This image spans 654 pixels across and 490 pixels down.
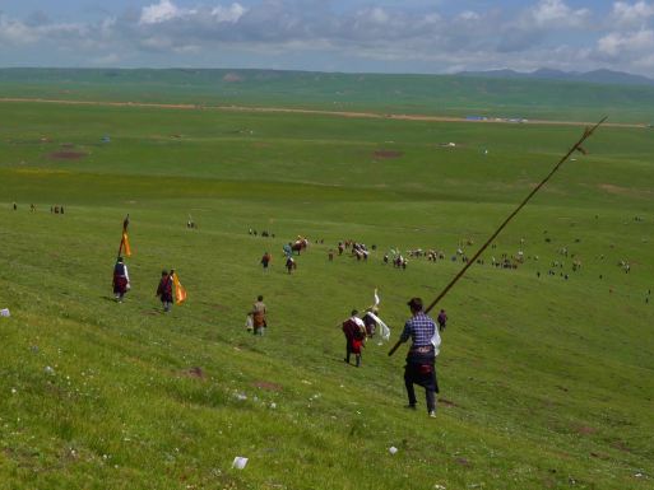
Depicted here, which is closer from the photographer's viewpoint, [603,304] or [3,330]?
[3,330]

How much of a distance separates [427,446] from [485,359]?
27.5 metres

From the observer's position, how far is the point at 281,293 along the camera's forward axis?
170 feet

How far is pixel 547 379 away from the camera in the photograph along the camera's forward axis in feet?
142

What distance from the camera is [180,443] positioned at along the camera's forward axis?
13679mm

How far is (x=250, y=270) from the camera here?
2227 inches

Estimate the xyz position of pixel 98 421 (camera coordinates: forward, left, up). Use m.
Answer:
(13.43, 3.97, -3.08)

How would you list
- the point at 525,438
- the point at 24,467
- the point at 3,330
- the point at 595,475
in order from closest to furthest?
the point at 24,467 < the point at 3,330 < the point at 595,475 < the point at 525,438

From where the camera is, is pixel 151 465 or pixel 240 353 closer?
pixel 151 465

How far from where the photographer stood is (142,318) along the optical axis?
110ft

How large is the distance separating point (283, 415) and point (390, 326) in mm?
31601

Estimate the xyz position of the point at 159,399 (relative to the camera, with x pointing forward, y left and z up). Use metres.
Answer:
(15.83, 3.43, -3.17)

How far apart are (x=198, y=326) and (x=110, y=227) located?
37.0m

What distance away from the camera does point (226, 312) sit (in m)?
43.8

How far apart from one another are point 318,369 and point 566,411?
12.3 m

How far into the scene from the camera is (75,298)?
115 ft

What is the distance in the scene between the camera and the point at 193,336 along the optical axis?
3197 cm

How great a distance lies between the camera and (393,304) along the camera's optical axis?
55.2 m

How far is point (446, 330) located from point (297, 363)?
2104cm

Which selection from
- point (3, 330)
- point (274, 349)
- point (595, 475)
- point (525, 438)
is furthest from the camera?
point (274, 349)

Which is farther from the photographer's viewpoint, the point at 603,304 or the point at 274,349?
the point at 603,304

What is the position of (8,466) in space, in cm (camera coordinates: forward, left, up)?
(1080, 446, -310)

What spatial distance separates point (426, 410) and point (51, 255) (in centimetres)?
3438
